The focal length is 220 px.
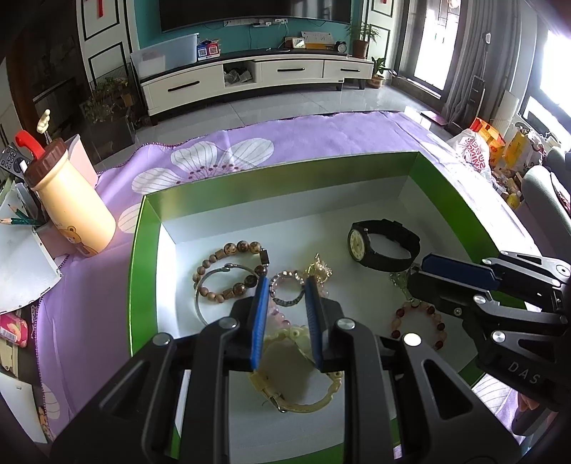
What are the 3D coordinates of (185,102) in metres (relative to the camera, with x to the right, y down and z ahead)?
(-0.733, -0.905, 1.299)

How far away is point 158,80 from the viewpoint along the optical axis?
1.063m

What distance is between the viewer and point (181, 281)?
18.0cm

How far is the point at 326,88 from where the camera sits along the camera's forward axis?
1751mm

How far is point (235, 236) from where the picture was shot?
212 mm

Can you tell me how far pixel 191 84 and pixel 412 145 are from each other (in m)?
1.514

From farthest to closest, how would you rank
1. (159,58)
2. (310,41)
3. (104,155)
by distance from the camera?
(310,41), (104,155), (159,58)

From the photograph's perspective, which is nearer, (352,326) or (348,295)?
(352,326)

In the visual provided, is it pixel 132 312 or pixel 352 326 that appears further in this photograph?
pixel 132 312

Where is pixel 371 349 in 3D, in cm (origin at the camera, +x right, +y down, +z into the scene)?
(3.0, 4.2, 6.3)

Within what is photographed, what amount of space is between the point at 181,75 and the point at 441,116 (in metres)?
2.385

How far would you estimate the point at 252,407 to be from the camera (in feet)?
0.393

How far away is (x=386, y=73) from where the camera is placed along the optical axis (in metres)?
1.928

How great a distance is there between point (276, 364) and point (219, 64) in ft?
5.518

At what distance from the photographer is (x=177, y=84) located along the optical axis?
1156 mm

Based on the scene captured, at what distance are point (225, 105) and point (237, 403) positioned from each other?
1766 millimetres

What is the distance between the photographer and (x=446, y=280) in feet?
0.316

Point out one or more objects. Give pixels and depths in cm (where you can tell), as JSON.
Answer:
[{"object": "green box", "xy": [142, 250], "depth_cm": 13.1}, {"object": "red-pink bead bracelet", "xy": [421, 323]}, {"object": "silver bangle", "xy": [197, 300]}, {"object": "black watch", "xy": [384, 245], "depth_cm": 20.8}, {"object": "small dark ring-like band", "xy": [285, 291]}, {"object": "purple floral cloth", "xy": [285, 142], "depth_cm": 32.5}]
